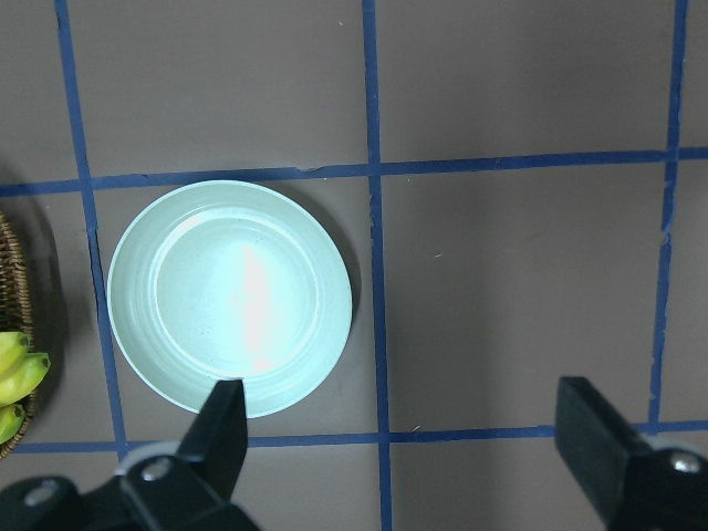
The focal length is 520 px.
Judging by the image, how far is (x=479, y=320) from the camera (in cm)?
44.4

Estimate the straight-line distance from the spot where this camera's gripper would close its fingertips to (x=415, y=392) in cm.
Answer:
30.9

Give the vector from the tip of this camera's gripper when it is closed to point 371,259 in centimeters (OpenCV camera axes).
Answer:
(-0.4, -4.2, 27.6)

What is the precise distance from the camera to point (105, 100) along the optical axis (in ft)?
1.361

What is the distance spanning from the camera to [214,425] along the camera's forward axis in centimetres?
11.8

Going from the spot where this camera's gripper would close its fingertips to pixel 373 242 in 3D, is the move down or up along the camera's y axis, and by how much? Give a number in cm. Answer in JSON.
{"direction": "up", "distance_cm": 5.6}

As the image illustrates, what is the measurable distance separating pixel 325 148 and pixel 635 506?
0.370m

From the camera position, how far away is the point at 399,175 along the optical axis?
1.385ft

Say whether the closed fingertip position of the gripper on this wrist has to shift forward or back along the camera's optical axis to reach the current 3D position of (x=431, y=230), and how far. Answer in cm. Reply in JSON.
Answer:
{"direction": "forward", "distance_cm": 27.1}

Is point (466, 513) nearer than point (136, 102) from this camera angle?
No

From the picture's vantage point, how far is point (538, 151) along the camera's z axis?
0.417 m

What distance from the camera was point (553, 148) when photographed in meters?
0.416

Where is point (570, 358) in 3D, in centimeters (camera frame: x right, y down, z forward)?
(18.0, 8.3, 44.9)

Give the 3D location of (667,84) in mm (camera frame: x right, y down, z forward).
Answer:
(240, -141, 406)

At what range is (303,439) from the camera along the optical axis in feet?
1.533

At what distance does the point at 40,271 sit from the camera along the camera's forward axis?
44.1cm

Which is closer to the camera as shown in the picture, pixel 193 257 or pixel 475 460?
pixel 193 257

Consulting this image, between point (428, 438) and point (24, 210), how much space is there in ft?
1.308

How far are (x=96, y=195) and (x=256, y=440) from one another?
0.253m

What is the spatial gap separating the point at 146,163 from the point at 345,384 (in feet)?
0.823

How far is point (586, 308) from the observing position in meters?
0.440

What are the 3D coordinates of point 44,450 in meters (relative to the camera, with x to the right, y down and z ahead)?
(-0.291, 0.172, 0.472)

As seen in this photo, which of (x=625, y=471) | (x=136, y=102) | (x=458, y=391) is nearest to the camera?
(x=625, y=471)

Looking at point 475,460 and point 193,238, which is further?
point 475,460

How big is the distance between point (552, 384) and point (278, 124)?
1.057ft

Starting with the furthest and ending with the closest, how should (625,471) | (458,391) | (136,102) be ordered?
(458,391) → (136,102) → (625,471)

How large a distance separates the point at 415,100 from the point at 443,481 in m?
0.337
